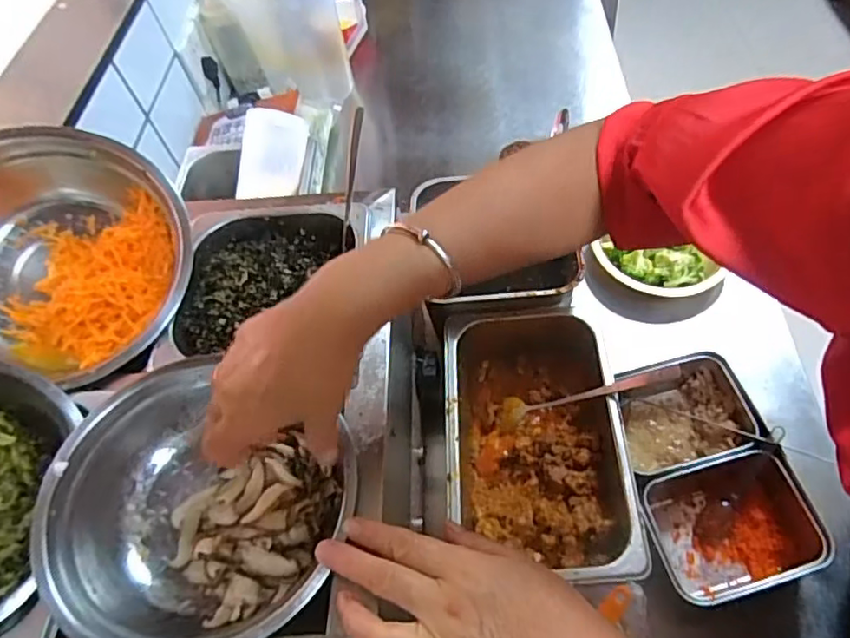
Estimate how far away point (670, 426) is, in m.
0.587
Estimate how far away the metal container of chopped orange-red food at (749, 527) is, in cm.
55.3
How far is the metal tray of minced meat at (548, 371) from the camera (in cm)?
57.6
